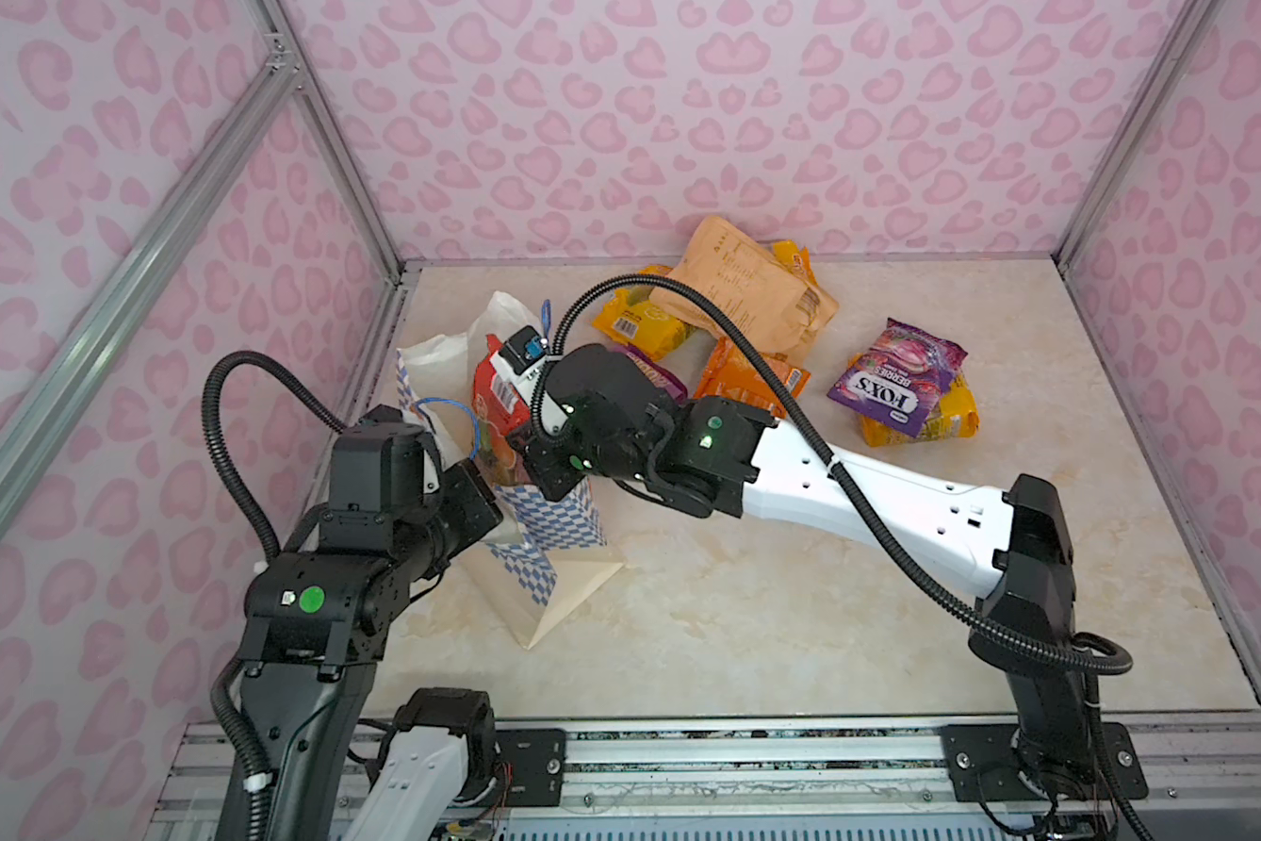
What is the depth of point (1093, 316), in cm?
120.7
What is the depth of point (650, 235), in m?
1.206
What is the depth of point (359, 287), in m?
1.179
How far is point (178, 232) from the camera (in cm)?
71.4
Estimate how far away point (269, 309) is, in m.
0.935
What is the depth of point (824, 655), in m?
0.823
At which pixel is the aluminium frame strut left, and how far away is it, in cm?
(237, 134), 81.8 cm
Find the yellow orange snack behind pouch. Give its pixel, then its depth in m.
(787, 247), 1.198 m
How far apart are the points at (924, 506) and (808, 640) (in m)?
0.436
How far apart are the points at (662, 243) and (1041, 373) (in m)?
0.635
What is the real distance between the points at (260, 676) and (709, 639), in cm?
52.4
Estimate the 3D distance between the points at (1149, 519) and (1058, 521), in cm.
60.3
